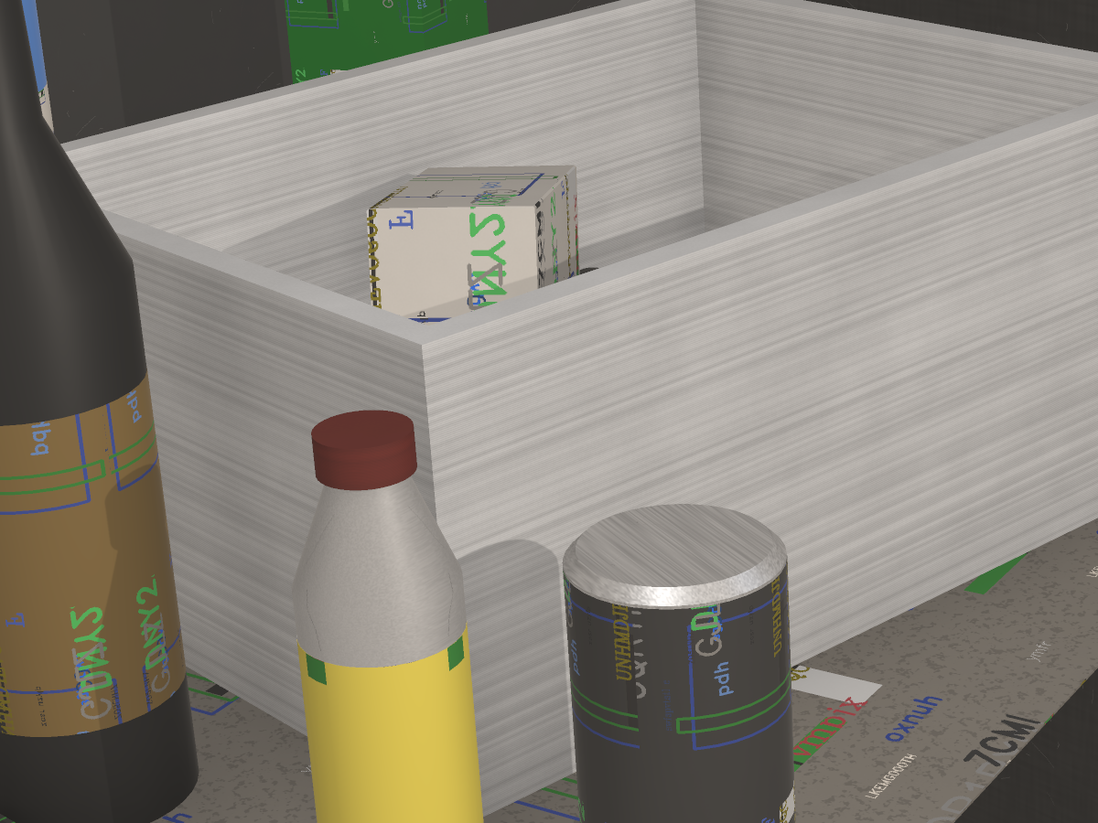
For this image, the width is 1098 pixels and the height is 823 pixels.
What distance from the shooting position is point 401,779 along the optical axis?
763mm

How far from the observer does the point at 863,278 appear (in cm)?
91.1

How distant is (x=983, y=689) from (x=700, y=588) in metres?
0.223

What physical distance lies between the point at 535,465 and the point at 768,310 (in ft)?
0.359

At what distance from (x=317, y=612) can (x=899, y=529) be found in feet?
0.951

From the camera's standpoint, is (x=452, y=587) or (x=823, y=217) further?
(x=823, y=217)

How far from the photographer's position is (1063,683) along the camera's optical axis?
91.3 cm

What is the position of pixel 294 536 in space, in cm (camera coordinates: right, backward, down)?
(-8.7, -87.9, 4.3)

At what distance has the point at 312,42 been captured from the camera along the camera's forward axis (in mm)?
1267

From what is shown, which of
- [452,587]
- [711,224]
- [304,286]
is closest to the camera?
[452,587]

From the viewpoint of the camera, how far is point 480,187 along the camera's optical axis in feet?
3.424

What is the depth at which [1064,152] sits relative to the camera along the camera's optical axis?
38.13 inches

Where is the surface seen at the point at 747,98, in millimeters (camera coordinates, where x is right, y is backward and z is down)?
(94, -1214, -148)

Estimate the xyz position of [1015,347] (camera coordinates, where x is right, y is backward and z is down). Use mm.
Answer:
(178, -978, -25)

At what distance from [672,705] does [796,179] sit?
1.681 ft

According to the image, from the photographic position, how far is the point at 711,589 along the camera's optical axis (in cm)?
72.7

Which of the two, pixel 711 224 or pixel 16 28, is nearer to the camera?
pixel 16 28

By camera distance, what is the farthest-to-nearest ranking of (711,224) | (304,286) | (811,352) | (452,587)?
1. (711,224)
2. (811,352)
3. (304,286)
4. (452,587)

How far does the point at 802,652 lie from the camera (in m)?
0.940

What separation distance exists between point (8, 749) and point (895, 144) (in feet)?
1.659

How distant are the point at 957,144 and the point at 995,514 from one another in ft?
0.655

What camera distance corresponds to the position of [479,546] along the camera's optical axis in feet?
2.695

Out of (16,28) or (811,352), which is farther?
(811,352)
